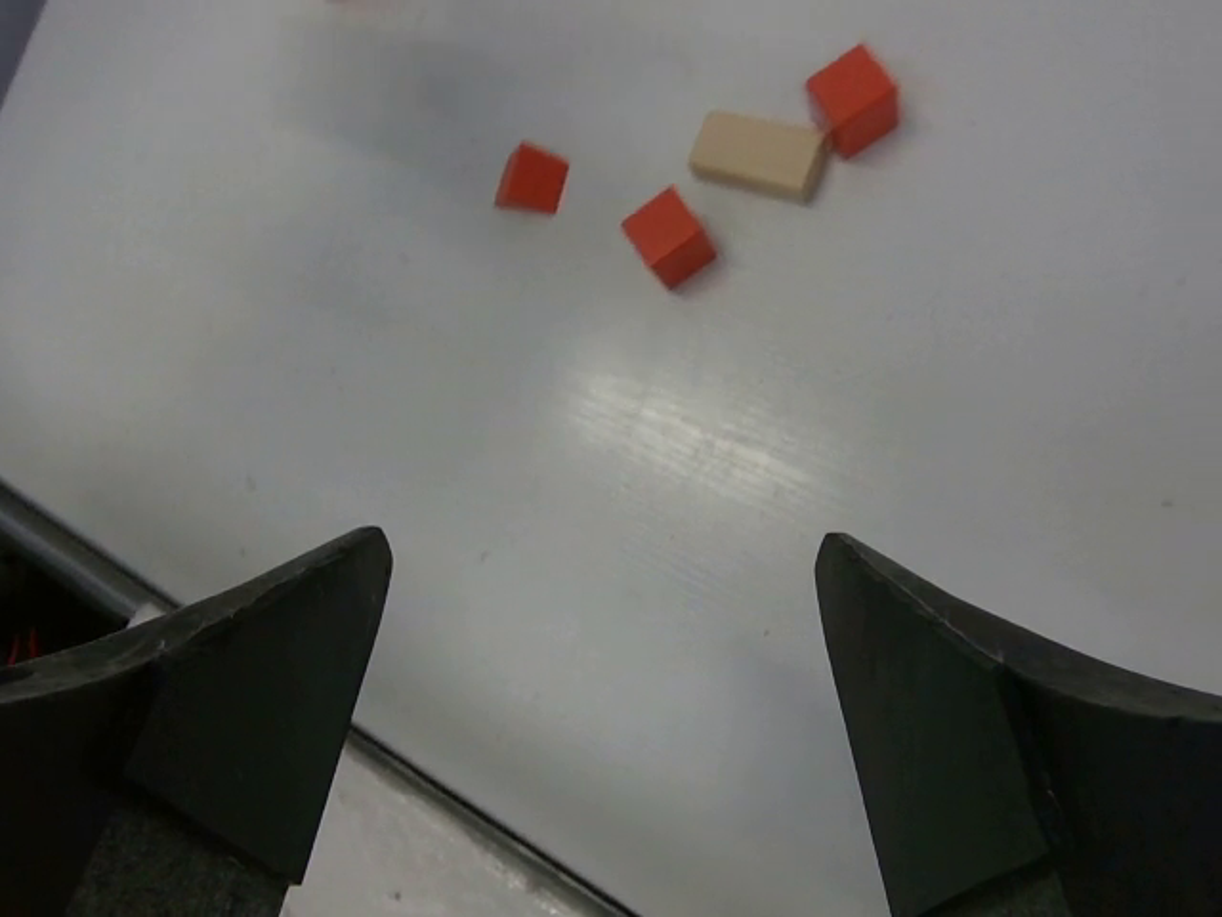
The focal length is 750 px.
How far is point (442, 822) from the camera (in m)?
0.360
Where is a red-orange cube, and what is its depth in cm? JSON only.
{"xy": [854, 94], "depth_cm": 31.6}
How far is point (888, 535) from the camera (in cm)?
31.3
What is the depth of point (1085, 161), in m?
0.309
